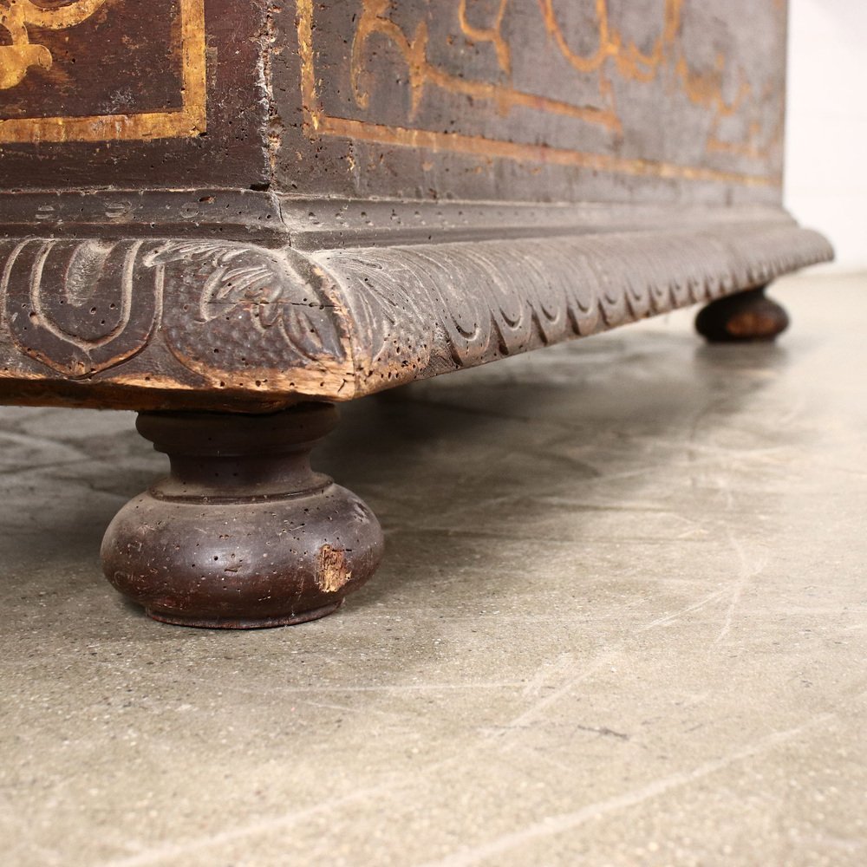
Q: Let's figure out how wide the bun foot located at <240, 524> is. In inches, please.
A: 4.5in
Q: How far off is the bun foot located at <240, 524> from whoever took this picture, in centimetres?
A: 70.4cm
